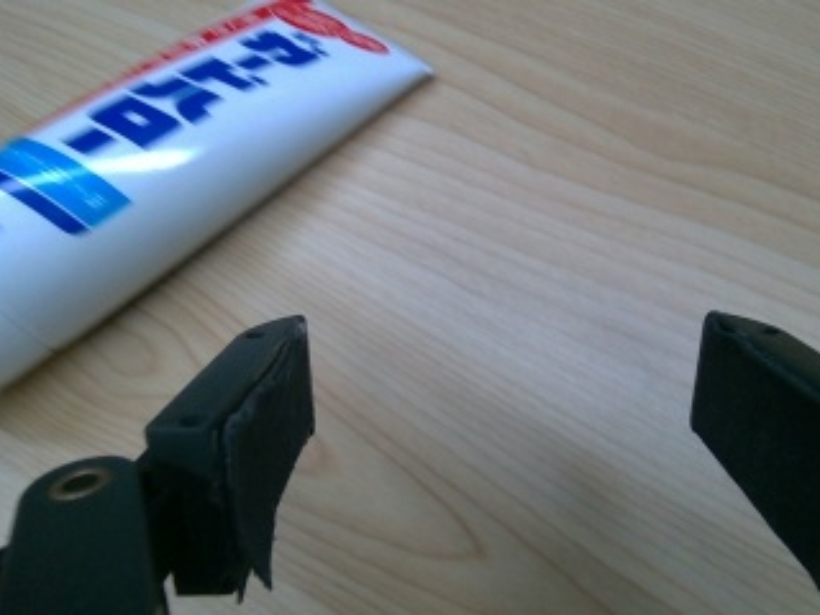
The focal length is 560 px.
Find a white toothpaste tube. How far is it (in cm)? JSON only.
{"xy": [80, 211], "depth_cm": 12.0}
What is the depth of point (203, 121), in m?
0.138
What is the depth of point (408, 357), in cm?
14.0
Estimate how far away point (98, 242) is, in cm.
12.2
